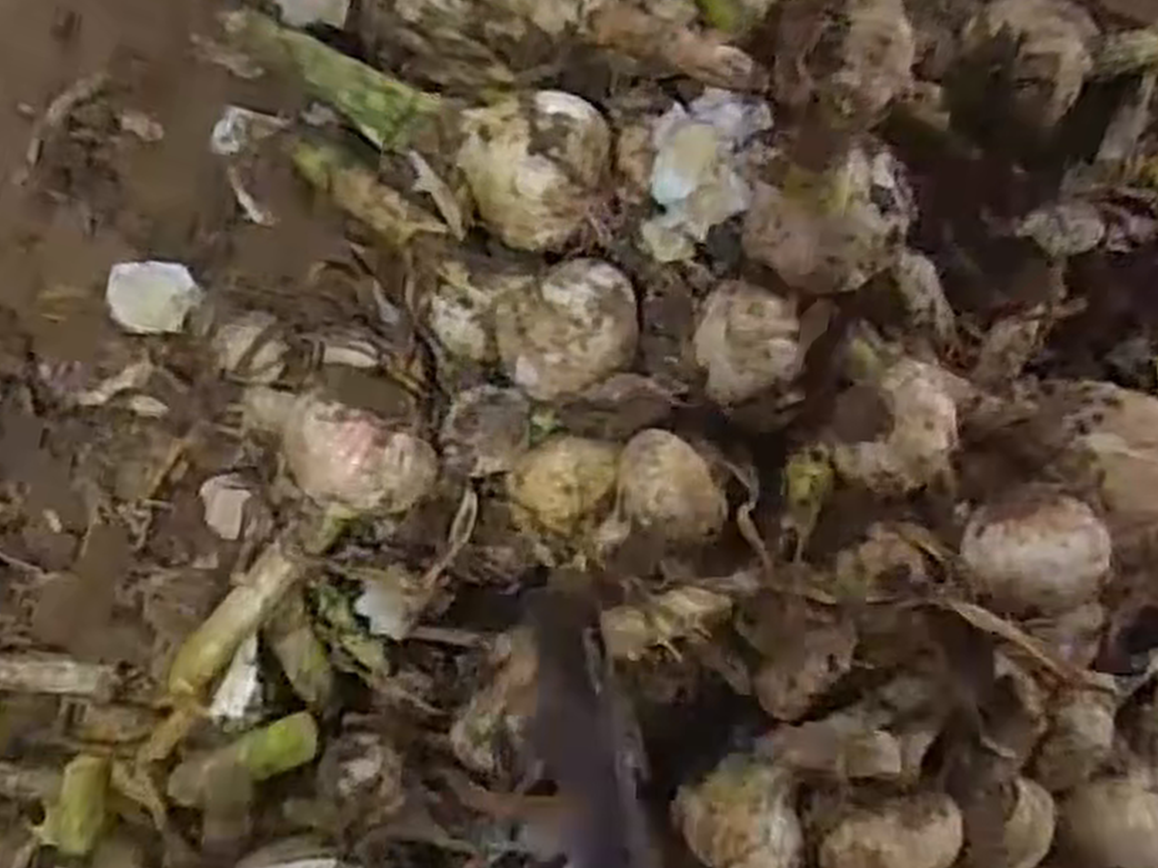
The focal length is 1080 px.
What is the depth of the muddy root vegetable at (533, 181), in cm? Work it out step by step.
Edge pixels: (533, 90), (533, 253)
Real size ≈ 5.9 cm
Size in pixels = 253 - 90 = 163 px
Distance from the camera = focal length · real size / size in pixels = 1080 · 5.9 / 163 = 39.1 cm
